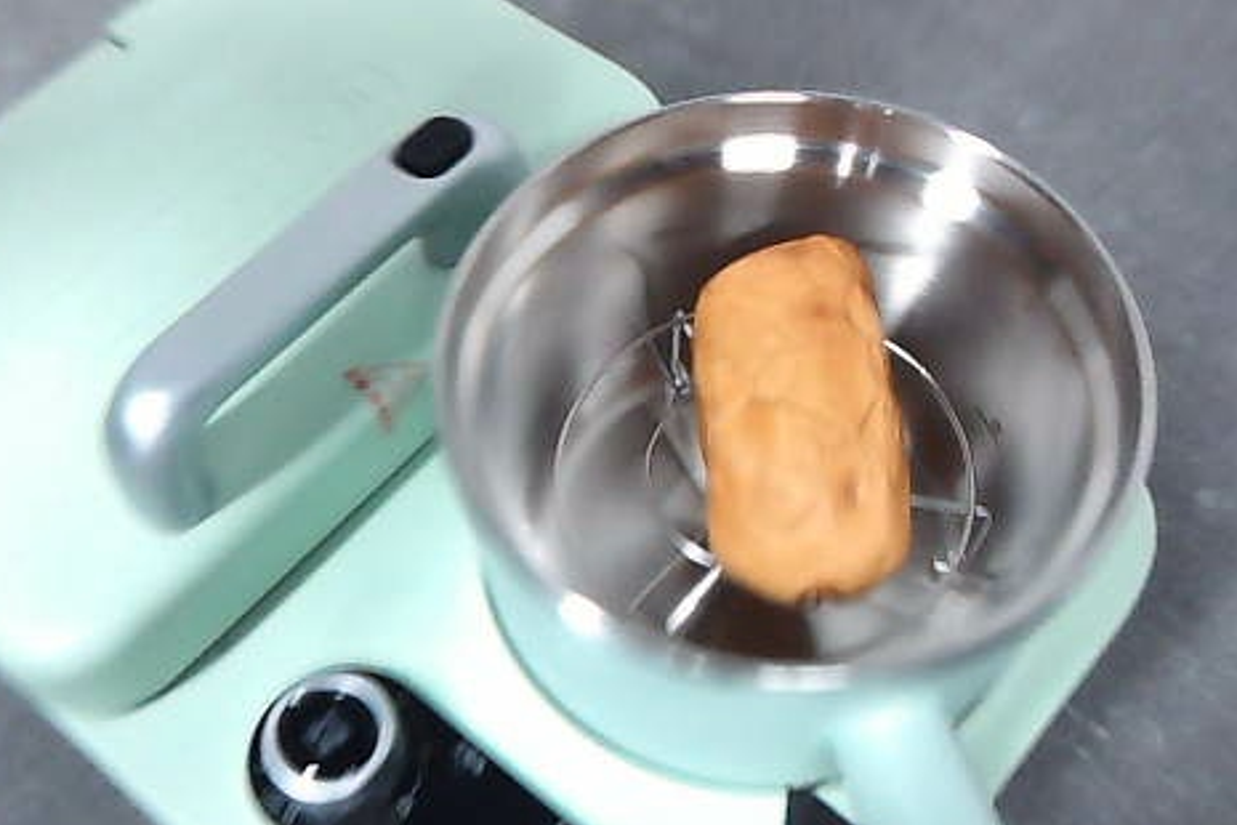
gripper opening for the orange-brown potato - 4.4 centimetres
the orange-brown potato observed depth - 26.2 centimetres
